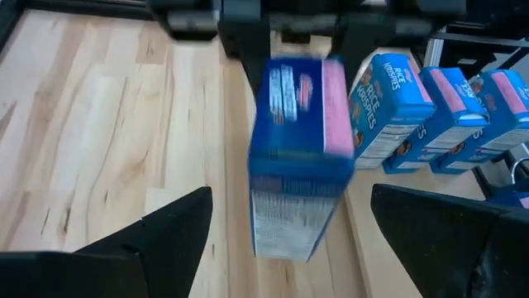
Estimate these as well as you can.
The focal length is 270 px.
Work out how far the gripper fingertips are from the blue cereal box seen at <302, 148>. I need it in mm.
Looks like 23 mm.
